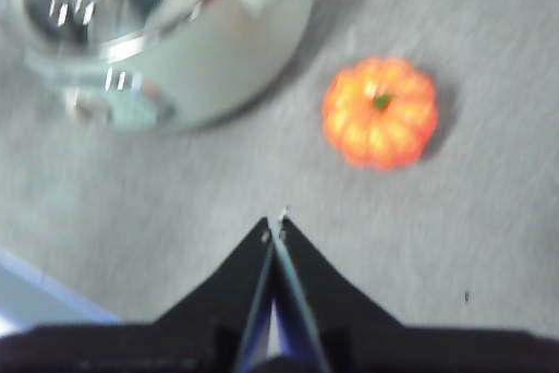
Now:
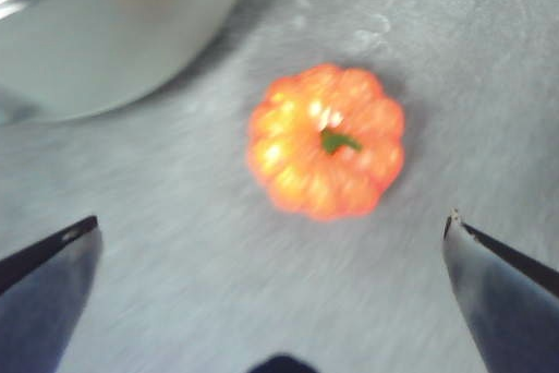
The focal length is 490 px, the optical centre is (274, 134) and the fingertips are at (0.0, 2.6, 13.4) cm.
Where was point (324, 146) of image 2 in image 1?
[376, 107]
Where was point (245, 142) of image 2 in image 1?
[320, 127]
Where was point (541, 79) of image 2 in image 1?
[538, 59]
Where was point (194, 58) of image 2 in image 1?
[275, 78]
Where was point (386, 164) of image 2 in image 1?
[422, 115]
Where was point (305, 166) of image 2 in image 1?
[364, 123]
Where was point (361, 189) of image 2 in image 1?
[406, 134]
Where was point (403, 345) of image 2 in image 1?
[458, 257]
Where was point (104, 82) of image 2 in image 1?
[220, 86]
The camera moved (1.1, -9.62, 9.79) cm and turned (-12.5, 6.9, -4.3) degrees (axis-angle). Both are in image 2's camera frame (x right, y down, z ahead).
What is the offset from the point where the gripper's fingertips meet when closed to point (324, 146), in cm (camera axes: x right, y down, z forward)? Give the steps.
In image 1: (376, 107)
Lens distortion: small
Corrected for the turn = (376, 107) rotated by (12.5, -6.9, 4.3) degrees = (324, 4)
Parallax in y = 4 − 146 = -142 px
Pixels from centre = 4 − 134 = -130 px
Depth = (focal length × move down − pixels from centre × move ahead) / parallax = (490 × (-9.62) − (-130) × 9.79) / (-142) = (-4713.8 − (-1272.7)) / (-142) = -3441.1 / (-142) = 24.2 cm
Right of the camera = (x − centre x) × depth / focal length = (324 − 274) × 24.2 / 490 = 2.5 cm
Down from the camera = (y − centre y) × depth / focal length = (146 − 134) × 24.2 / 490 = 0.6 cm
From the fingertips = (right, down, depth) − fingertips = (2.5, 0.6, 24.2) − (0.0, 2.6, 13.4) = (2.5, -2.0, 10.8) cm
Is that point where the fingertips would close? no
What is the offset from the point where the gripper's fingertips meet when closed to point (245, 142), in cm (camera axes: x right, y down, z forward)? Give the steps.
In image 1: (320, 127)
Lens distortion: small
Corrected for the turn = (320, 127) rotated by (12.5, -6.9, 4.3) degrees = (266, 20)
Parallax in y = 20 − 142 = -122 px
Pixels from centre = 20 − 134 = -114 px
Depth = (focal length × move down − pixels from centre × move ahead) / parallax = (490 × (-9.62) − (-114) × 9.79) / (-122) = (-4713.8 − (-1116.06)) / (-122) = -3597.74 / (-122) = 29.5 cm
Right of the camera = (x − centre x) × depth / focal length = (245 − 274) × 29.5 / 490 = -1.7 cm
Down from the camera = (y − centre y) × depth / focal length = (142 − 134) × 29.5 / 490 = 0.5 cm
From the fingertips = (right, down, depth) − fingertips = (-1.7, 0.5, 29.5) − (0.0, 2.6, 13.4) = (-1.7, -2.1, 16.1) cm
Is that point where the fingertips would close? no
